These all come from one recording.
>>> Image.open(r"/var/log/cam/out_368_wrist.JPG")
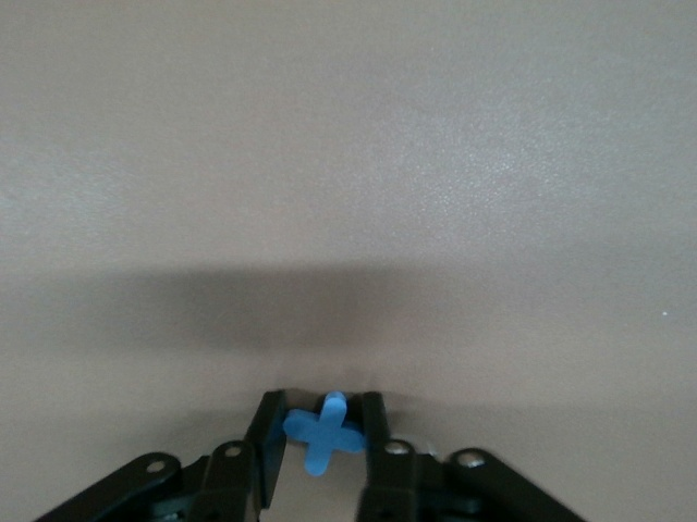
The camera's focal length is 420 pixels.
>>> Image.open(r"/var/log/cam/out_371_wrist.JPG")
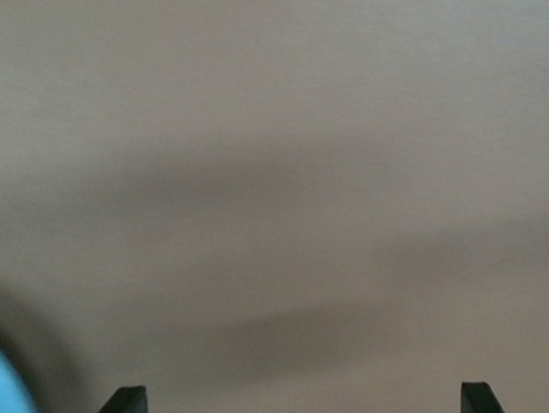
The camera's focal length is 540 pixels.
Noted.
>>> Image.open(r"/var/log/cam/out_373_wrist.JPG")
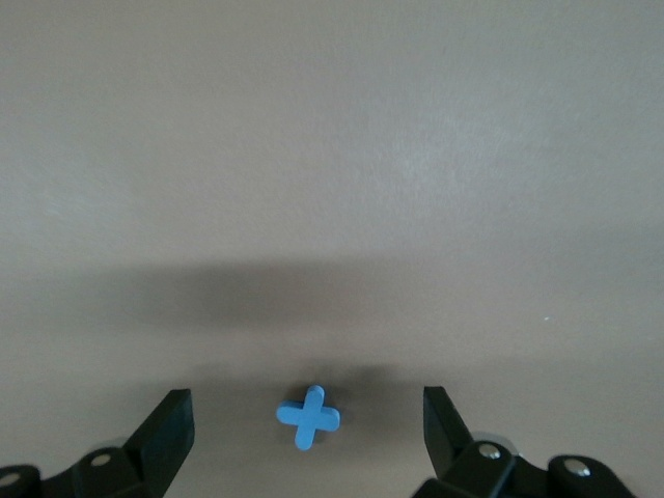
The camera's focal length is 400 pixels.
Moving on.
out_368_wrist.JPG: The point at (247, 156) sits 5.9 inches from the camera.
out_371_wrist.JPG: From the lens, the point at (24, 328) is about 11.5 inches away.
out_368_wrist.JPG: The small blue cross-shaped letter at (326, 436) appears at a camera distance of 5.7 inches.
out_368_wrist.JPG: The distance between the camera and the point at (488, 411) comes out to 5.9 inches.
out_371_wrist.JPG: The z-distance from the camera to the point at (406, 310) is 10.6 inches.
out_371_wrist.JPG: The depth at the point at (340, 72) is 9.8 inches.
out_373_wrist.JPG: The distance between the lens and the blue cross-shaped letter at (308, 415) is 7.4 inches.
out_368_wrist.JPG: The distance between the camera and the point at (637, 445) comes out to 5.8 inches.
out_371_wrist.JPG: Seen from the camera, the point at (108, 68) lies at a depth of 10.2 inches.
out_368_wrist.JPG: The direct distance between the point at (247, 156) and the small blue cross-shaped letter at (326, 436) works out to 4.0 inches.
